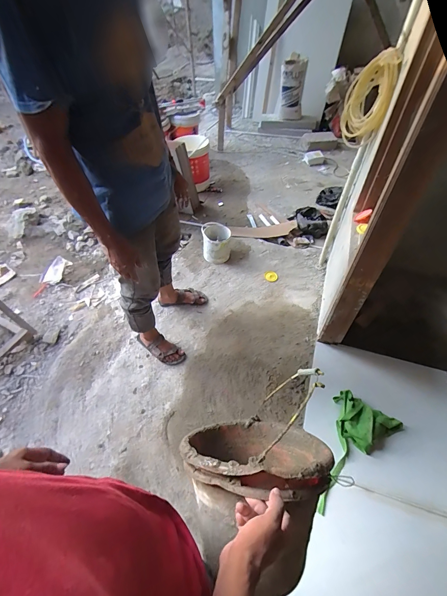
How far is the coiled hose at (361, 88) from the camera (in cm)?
122.5
